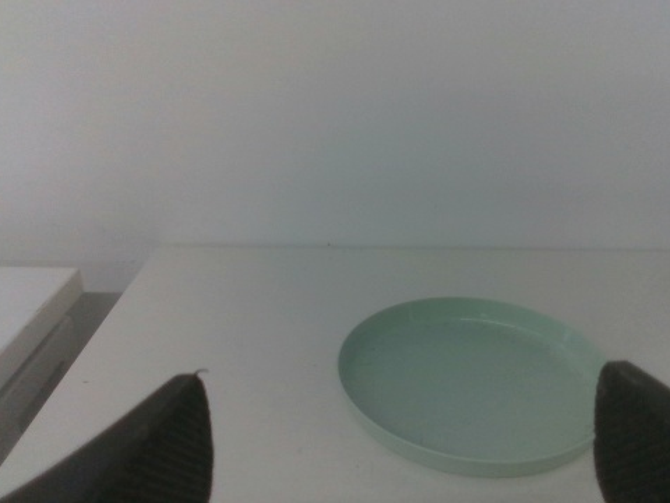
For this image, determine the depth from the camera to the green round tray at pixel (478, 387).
43 cm.

